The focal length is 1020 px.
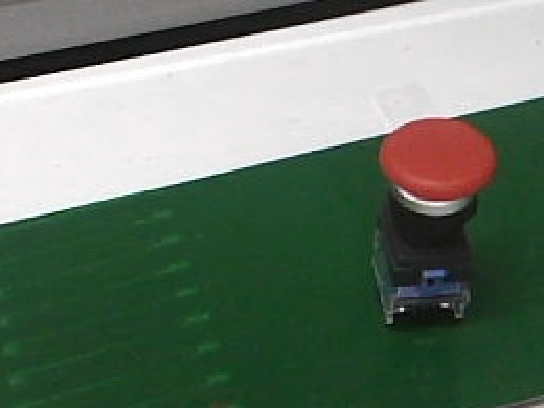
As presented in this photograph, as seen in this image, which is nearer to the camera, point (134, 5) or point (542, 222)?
point (542, 222)

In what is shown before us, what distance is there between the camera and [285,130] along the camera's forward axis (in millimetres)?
577

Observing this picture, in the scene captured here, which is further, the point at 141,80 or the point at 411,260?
the point at 141,80

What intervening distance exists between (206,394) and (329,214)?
0.336 feet

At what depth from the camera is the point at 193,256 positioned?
1.376 feet

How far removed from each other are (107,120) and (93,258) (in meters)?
0.18

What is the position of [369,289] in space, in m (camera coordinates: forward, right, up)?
(0.405, 0.038, -0.034)

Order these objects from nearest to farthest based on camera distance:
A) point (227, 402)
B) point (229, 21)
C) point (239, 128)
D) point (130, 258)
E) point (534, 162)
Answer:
1. point (227, 402)
2. point (130, 258)
3. point (534, 162)
4. point (239, 128)
5. point (229, 21)

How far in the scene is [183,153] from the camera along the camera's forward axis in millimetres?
564

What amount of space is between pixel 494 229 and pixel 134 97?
9.94 inches

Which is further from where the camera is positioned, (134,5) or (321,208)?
(134,5)

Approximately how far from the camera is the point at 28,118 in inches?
23.05

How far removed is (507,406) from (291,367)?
7.7cm

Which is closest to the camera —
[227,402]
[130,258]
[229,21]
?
[227,402]

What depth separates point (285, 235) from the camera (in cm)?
42.7

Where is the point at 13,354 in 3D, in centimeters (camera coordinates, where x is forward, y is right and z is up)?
(38.5, -9.9, -5.8)

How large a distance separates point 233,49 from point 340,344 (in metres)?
0.29

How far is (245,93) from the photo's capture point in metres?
0.60

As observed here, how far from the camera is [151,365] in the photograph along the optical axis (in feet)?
1.25

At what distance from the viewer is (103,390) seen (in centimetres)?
37.4

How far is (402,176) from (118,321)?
12.6 cm

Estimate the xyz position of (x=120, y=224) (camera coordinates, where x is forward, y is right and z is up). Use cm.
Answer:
(43.2, -6.4, -0.9)

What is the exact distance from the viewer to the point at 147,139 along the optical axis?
1.877 ft
